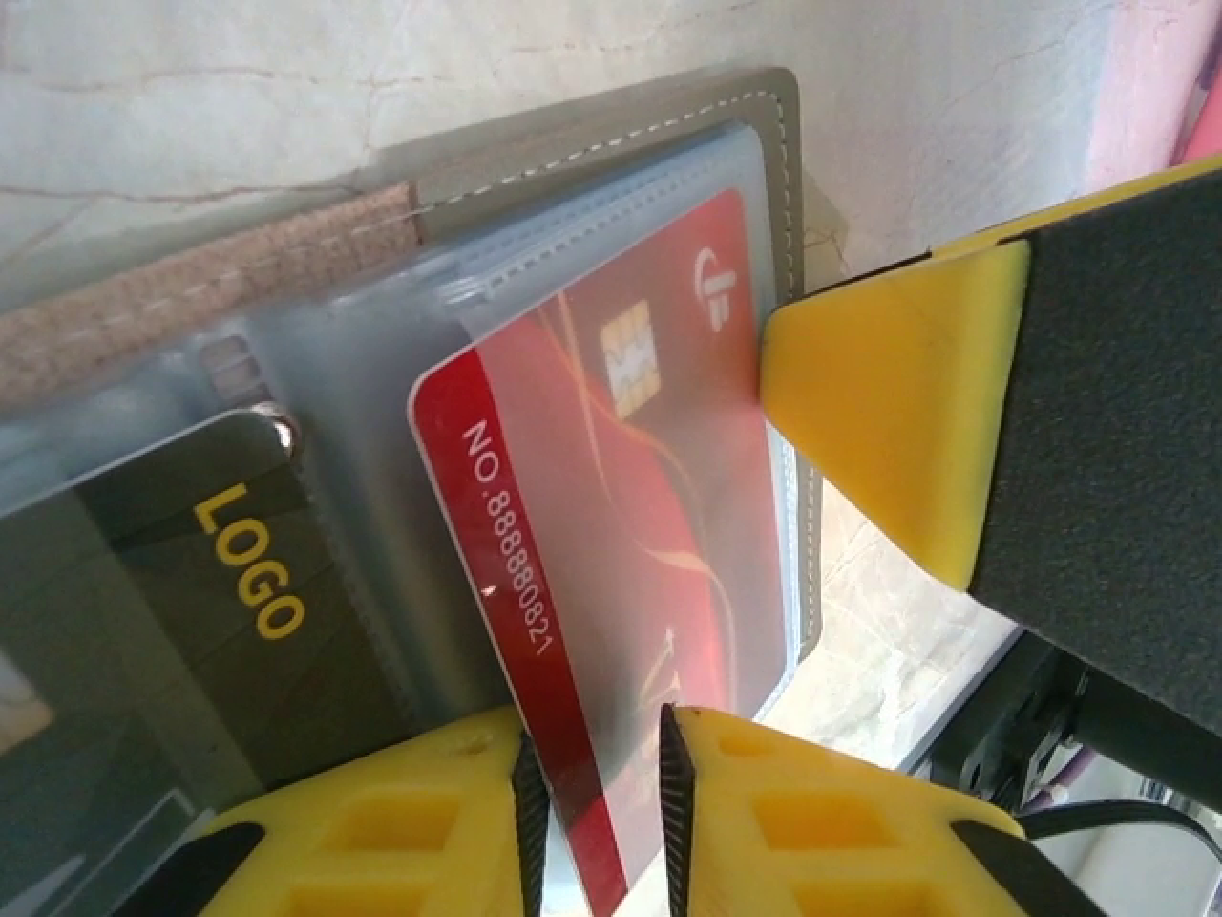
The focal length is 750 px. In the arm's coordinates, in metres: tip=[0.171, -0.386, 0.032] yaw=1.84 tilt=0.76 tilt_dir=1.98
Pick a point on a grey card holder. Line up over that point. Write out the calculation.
Grey card holder: pixel (573, 149)
Spot straight below the gripper: (598, 738)
Error right in the picture ≈ 0.007 m, ignoring height (the point only appears left of the landing spot because of the viewpoint)
Error up in the picture ≈ 0.069 m
Picture right, in the arm's axes = (cos(yaw), sin(yaw)) = (cos(1.84), sin(1.84)) = (-0.266, 0.964)
Picture up, in the arm's axes = (-sin(yaw), cos(yaw)) = (-0.964, -0.266)
Move = error right · picture right + error up · picture up = 0.007 · (-0.266, 0.964) + 0.069 · (-0.964, -0.266) = (-0.068, -0.012) m
Goal = tip + move = (0.171, -0.386) + (-0.068, -0.012) = (0.103, -0.398) m
Distance to move = √((-0.068)² + (-0.012)²) = 0.069 m
Lined up to begin with (within 0.02 m)? 0.069 ≥ 0.02, so no
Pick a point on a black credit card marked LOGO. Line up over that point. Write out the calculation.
Black credit card marked LOGO: pixel (210, 591)
Spot straight below the gripper: (598, 738)
Error right in the picture ≈ -0.039 m
Error up in the picture ≈ 0.032 m
Picture right, in the arm's axes = (cos(yaw), sin(yaw)) = (cos(1.84), sin(1.84)) = (-0.266, 0.964)
Picture up, in the arm's axes = (-sin(yaw), cos(yaw)) = (-0.964, -0.266)
Move = error right · picture right + error up · picture up = -0.039 · (-0.266, 0.964) + 0.032 · (-0.964, -0.266) = (-0.020, -0.046) m
Goal = tip + move = (0.171, -0.386) + (-0.020, -0.046) = (0.151, -0.432) m
Distance to move = √((-0.020)² + (-0.046)²) = 0.050 m
Lined up to begin with (within 0.02 m)? 0.050 ≥ 0.02, so no
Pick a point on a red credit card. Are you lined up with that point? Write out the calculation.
Red credit card: pixel (611, 497)
Spot straight below the gripper: (598, 738)
Error right in the picture ≈ 0.002 m
Error up in the picture ≈ 0.031 m
Picture right, in the arm's axes = (cos(yaw), sin(yaw)) = (cos(1.84), sin(1.84)) = (-0.266, 0.964)
Picture up, in the arm's axes = (-sin(yaw), cos(yaw)) = (-0.964, -0.266)
Move = error right · picture right + error up · picture up = 0.002 · (-0.266, 0.964) + 0.031 · (-0.964, -0.266) = (-0.030, -0.006) m
Goal = tip + move = (0.171, -0.386) + (-0.030, -0.006) = (0.141, -0.392) m
Distance to move = √((-0.030)² + (-0.006)²) = 0.031 m
Lined up (within 0.02 m)? 0.031 ≥ 0.02, so no
